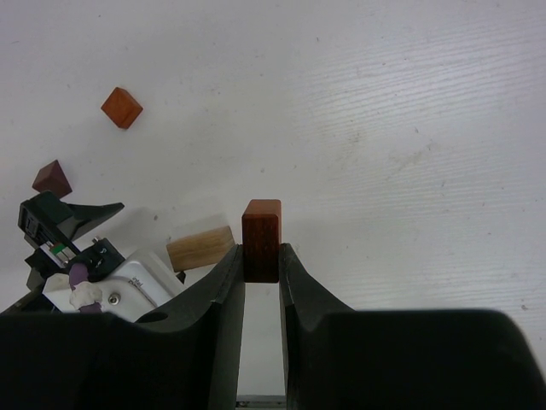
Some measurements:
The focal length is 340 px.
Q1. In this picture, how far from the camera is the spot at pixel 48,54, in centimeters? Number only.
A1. 36.5

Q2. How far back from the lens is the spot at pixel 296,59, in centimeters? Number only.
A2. 31.0

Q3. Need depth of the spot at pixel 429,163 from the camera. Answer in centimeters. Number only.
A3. 29.7

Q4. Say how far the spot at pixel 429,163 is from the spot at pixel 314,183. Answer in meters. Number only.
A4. 0.104

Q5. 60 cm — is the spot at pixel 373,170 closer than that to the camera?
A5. yes

